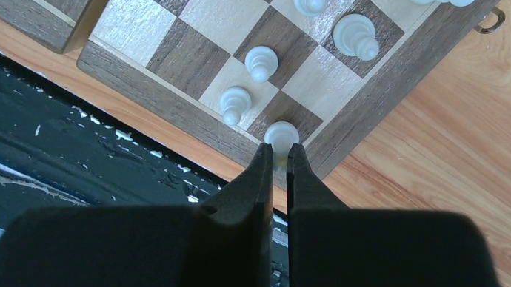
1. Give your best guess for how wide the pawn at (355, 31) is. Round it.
About 2 centimetres
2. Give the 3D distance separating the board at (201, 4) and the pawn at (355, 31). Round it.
About 7 centimetres
